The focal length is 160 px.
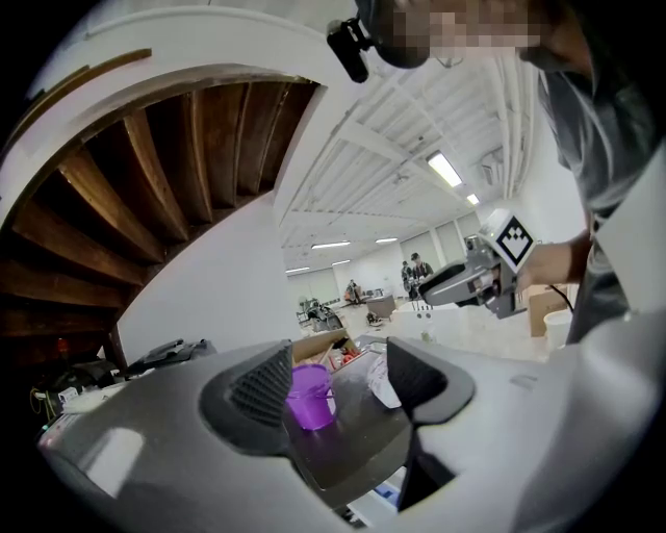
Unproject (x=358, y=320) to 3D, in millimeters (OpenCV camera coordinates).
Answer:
(777, 1838, 5068)

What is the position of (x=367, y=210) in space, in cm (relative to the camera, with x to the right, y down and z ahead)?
(67.7, -114.0, 313.1)

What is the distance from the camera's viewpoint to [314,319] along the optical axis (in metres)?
3.078

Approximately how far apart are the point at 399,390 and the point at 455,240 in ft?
20.059

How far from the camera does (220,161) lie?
2.608 ft

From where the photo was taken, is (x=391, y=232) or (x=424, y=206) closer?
(x=424, y=206)

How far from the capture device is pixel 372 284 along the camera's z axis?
5.817 metres

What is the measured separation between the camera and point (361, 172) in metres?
1.892

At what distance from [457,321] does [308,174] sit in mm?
3204

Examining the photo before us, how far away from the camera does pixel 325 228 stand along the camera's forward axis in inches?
137.40

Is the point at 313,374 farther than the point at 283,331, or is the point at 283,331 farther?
the point at 283,331

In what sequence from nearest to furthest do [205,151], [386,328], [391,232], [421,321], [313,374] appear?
1. [313,374]
2. [205,151]
3. [421,321]
4. [386,328]
5. [391,232]

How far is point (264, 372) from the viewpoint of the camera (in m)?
0.077

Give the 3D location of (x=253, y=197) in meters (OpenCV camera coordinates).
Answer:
(-0.864, -0.721, 1.471)

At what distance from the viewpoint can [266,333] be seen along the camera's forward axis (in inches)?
52.64

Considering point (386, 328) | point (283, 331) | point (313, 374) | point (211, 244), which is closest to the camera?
point (313, 374)

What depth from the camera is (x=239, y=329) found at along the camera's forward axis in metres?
1.204

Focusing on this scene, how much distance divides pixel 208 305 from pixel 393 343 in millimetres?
1526

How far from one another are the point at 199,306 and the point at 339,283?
17.466 ft

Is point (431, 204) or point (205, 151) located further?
point (431, 204)

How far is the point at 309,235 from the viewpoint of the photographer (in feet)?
12.141

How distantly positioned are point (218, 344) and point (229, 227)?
1068mm

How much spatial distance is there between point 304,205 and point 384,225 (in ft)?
8.562
